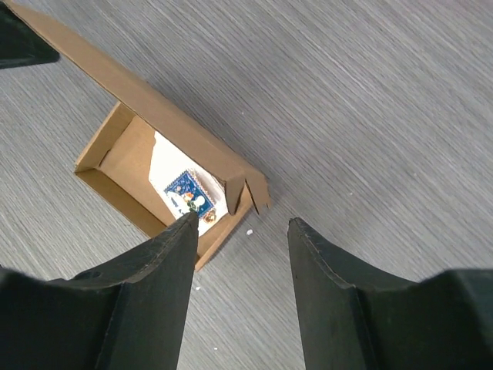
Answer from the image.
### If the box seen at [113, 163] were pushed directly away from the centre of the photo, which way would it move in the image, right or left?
left

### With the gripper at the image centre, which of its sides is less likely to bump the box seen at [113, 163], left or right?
right

